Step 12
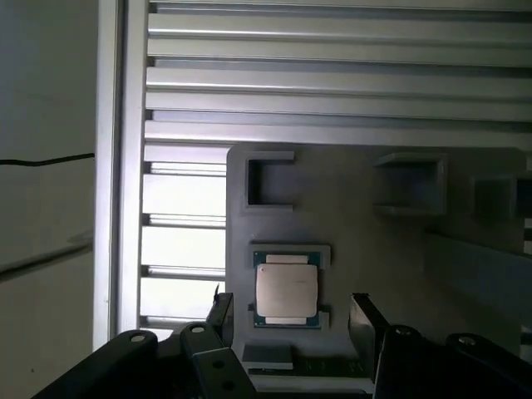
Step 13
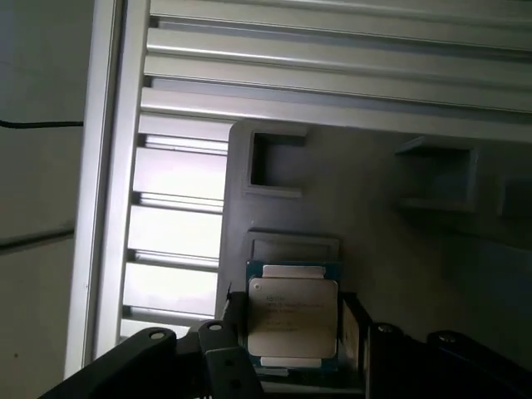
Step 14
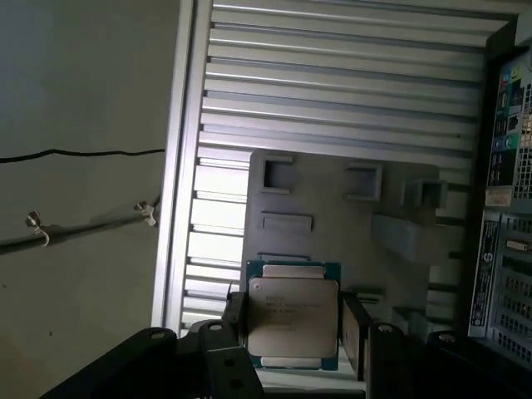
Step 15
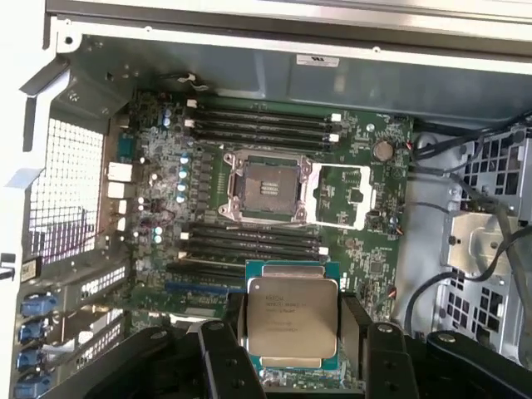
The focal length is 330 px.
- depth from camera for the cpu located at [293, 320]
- 0.156 m.
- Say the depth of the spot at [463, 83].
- 0.246 m.
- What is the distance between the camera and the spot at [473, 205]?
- 0.319 m.
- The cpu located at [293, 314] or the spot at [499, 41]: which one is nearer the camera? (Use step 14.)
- The cpu located at [293, 314].
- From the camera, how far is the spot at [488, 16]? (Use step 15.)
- 0.187 m.
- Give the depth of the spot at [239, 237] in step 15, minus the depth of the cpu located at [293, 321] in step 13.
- 0.193 m.
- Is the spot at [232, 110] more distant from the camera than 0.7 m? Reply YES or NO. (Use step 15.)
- NO.
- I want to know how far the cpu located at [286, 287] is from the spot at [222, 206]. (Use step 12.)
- 0.075 m.
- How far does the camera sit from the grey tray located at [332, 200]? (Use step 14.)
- 0.376 m.
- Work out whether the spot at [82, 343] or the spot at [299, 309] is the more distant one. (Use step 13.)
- The spot at [82, 343].
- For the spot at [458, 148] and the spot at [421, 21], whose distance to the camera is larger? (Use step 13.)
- The spot at [421, 21].
